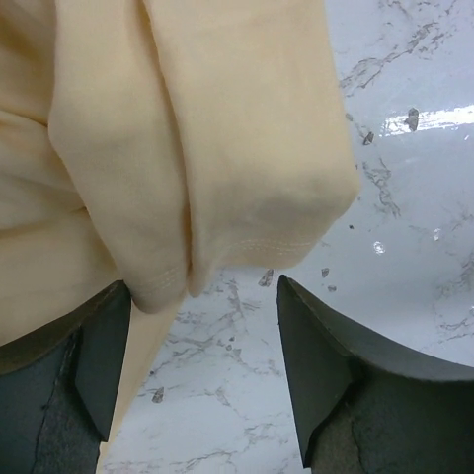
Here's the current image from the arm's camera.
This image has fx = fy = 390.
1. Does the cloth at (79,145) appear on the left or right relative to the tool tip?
left
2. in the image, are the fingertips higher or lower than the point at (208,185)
lower
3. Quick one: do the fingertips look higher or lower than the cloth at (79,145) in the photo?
lower
